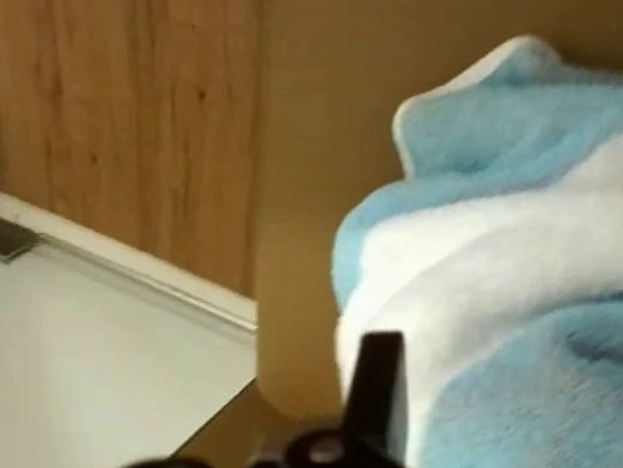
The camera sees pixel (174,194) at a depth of 1259 mm.
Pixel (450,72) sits 377 mm from the camera.
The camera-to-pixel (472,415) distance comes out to 251 mm.
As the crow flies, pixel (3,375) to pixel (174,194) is 312 mm.
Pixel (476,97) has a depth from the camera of 337 mm.
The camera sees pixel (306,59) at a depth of 428 mm.
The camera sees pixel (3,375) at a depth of 1206 mm.
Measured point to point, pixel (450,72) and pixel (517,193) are 109 mm apart.
